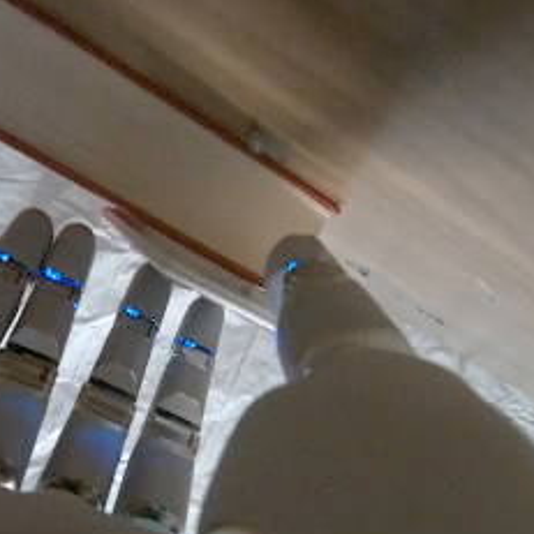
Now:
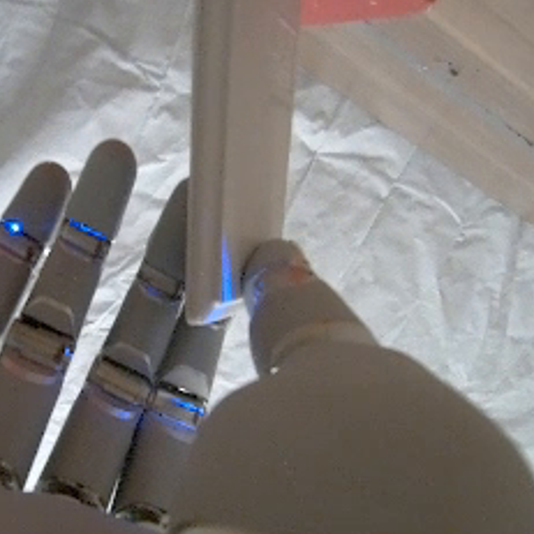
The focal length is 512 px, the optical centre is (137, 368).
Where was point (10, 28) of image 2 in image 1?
out of view
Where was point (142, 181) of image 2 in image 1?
hidden
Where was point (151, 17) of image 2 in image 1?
hidden
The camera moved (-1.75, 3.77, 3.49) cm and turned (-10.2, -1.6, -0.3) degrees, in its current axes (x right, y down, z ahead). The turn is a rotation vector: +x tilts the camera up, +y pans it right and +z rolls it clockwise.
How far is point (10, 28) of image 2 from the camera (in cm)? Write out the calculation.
Same point in image 1: out of view, so can't triangulate
Depth ≈ 53.4 cm
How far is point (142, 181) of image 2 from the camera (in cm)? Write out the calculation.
Same point in image 1: hidden, so can't triangulate
Depth ≈ 59.8 cm
